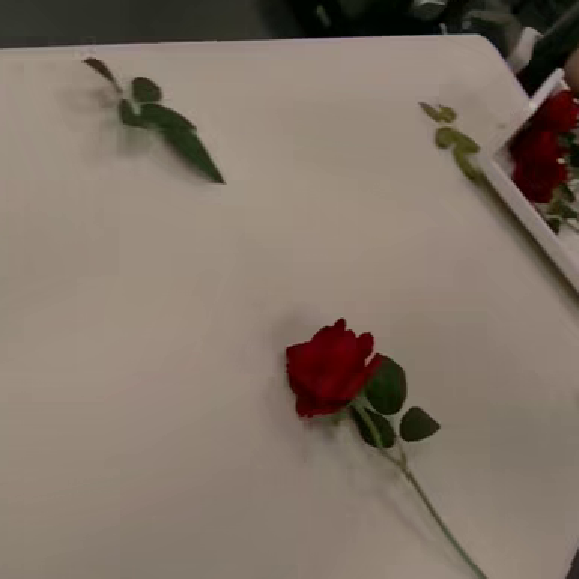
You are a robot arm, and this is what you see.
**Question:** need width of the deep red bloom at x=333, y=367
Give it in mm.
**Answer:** about 81mm

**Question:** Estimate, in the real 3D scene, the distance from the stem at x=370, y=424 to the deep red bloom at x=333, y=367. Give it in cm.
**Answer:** about 8.2cm

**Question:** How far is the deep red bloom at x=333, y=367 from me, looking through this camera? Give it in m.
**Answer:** about 0.495m

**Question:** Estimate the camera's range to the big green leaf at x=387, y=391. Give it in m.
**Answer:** about 0.555m

